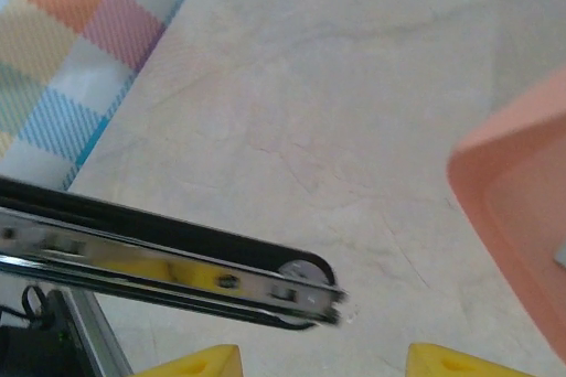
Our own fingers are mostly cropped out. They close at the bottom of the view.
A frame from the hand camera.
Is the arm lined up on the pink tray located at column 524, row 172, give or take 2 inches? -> no
